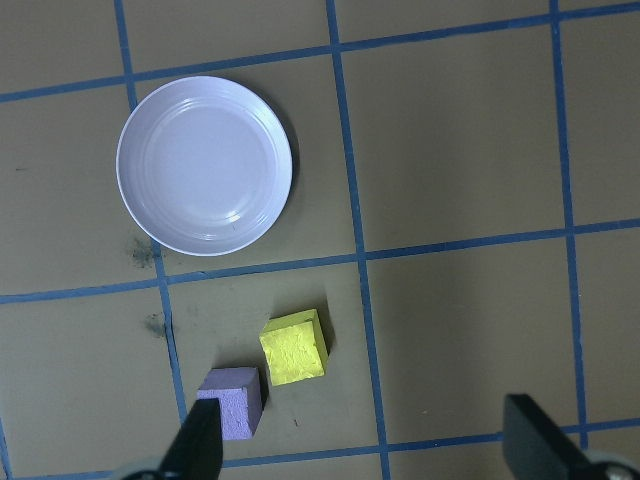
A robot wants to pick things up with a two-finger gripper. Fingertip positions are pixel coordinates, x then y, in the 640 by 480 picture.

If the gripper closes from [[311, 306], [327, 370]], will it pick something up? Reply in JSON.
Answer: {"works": true}

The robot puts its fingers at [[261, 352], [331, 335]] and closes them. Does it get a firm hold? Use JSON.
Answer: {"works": true}

